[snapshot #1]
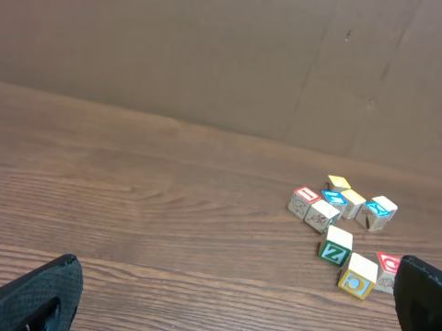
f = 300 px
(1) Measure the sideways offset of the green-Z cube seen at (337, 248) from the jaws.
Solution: Right 12.0 centimeters
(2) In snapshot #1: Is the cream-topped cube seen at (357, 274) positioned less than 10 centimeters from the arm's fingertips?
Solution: No
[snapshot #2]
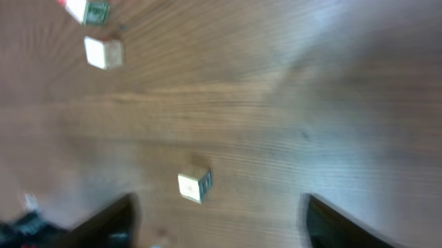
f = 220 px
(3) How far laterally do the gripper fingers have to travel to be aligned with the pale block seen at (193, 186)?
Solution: Left 3.1 centimeters
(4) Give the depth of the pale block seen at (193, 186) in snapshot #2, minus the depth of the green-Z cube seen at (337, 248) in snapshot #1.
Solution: -7.5 centimeters
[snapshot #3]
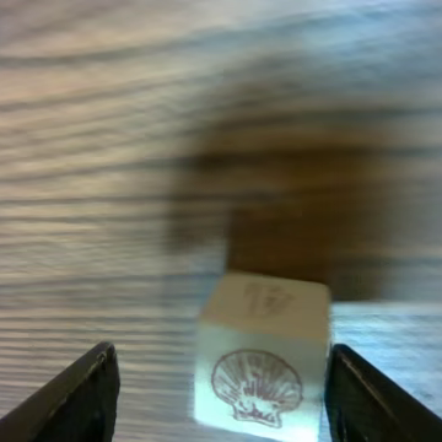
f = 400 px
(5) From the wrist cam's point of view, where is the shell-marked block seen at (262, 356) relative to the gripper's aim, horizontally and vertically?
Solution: Right 1.0 centimeters and up 0.6 centimeters
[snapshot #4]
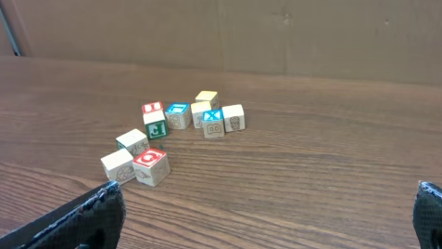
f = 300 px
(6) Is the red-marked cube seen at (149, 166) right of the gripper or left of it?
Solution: Left
